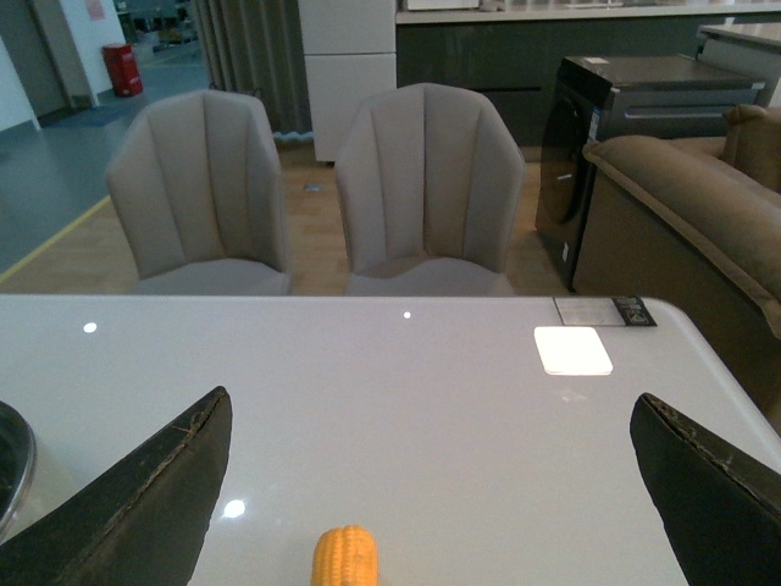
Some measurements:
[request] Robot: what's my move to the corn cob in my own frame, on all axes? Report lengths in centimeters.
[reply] 4.4 to the left; 28.5 down; 14.5 forward
